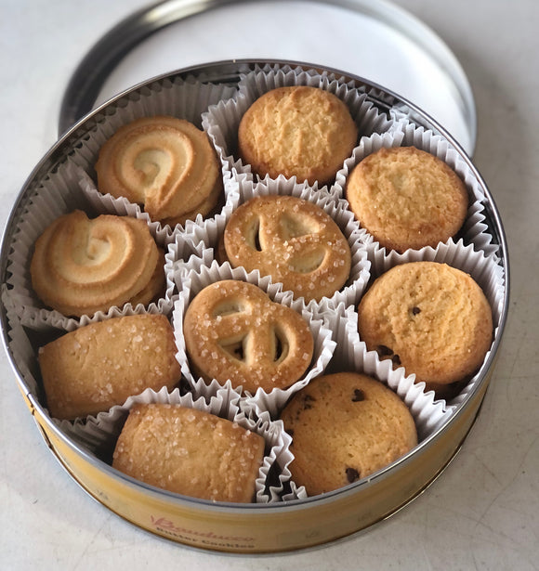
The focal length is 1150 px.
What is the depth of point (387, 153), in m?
0.451
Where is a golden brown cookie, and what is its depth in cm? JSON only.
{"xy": [189, 452], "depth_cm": 38.5}
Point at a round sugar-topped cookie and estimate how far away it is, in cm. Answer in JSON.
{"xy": [345, 431], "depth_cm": 39.8}
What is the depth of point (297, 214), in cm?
43.5
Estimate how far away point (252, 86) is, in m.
0.477
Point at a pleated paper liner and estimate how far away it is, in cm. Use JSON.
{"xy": [273, 79], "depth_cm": 47.5}
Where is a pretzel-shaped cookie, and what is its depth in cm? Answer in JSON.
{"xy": [245, 337], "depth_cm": 40.8}
